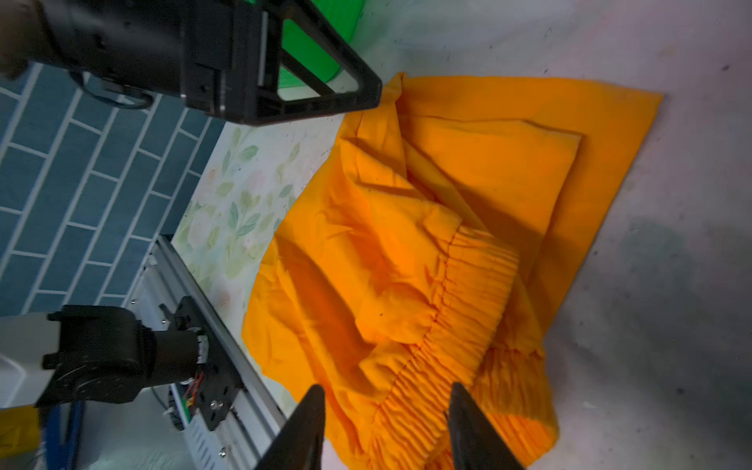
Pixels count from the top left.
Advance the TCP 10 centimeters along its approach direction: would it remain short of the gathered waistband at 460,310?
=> No.
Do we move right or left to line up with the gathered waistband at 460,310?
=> Right.
